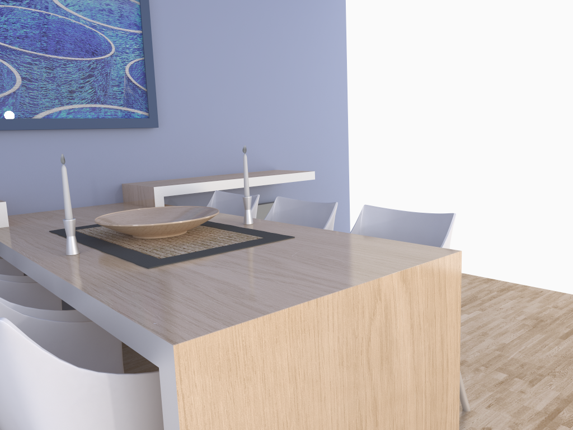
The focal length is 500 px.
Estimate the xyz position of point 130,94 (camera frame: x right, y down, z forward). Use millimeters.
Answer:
(-988, -762, 3136)

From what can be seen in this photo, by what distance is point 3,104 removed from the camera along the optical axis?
2684mm

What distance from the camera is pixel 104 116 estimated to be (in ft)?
9.99

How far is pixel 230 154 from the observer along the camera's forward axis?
376 centimetres

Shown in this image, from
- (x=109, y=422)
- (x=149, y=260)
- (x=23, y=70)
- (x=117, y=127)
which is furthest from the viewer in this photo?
(x=117, y=127)

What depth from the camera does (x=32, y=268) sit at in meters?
1.66

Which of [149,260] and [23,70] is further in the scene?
[23,70]

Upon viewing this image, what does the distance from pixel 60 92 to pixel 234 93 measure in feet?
4.18

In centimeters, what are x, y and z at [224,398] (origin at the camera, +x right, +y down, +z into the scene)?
(-12, 37, 100)

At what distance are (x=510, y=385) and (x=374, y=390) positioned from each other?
3.68ft

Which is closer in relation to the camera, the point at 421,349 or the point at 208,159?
the point at 421,349

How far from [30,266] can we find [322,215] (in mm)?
1277

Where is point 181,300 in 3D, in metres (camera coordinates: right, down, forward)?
(-0.25, 0.20, 1.17)

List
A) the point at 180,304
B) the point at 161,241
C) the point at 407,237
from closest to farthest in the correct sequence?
the point at 180,304 → the point at 161,241 → the point at 407,237

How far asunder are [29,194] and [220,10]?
183 centimetres

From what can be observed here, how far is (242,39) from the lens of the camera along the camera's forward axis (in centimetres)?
373

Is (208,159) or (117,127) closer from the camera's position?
(117,127)

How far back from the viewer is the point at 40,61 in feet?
9.14

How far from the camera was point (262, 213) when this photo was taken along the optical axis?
390cm

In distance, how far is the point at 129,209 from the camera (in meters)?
2.89

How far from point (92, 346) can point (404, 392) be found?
904 millimetres

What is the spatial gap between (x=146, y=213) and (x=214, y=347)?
4.44ft

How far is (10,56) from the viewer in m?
2.69
